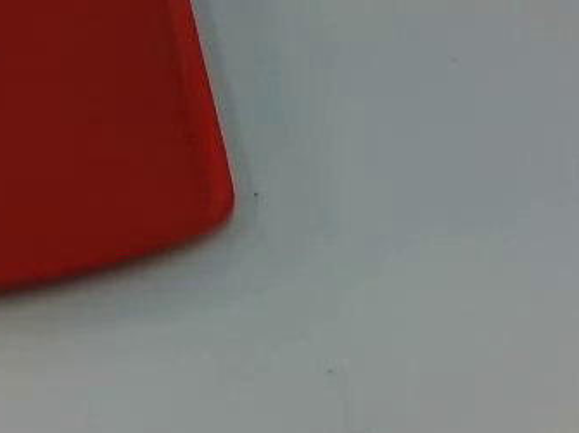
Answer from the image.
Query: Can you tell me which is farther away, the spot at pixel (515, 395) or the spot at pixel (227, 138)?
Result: The spot at pixel (227, 138) is further.
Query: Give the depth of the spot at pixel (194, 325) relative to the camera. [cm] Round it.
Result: Somewhere near 47 cm.
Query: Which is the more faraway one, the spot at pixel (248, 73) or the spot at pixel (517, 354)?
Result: The spot at pixel (248, 73) is the more distant one.
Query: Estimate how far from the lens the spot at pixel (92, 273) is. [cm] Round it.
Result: Roughly 49 cm from the viewpoint.
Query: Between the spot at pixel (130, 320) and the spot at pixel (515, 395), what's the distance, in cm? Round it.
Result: Just about 17 cm.
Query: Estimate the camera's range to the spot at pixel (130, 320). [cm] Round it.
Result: Approximately 48 cm.
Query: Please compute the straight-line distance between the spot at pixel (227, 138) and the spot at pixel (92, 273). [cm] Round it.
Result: I'd say 11 cm.
